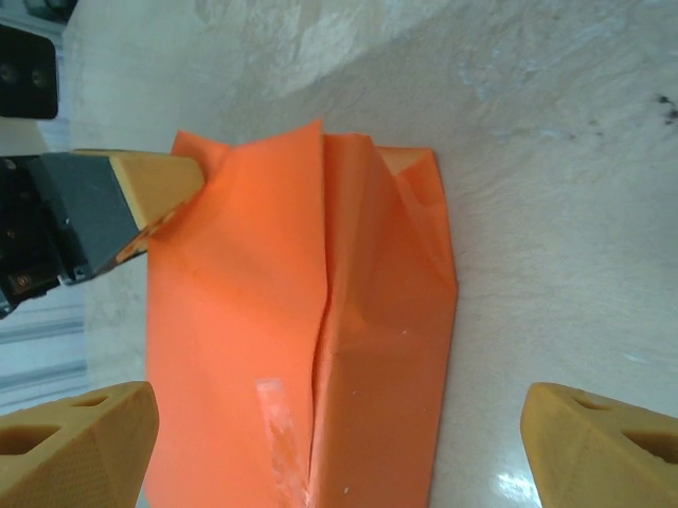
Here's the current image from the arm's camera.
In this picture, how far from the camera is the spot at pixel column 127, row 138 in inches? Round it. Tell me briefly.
The spot at pixel column 127, row 138 sits 18in from the camera.
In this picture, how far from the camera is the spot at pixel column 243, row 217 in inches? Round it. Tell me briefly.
The spot at pixel column 243, row 217 sits 6in from the camera.
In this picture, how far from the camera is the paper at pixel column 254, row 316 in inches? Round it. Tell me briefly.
The paper at pixel column 254, row 316 sits 6in from the camera.
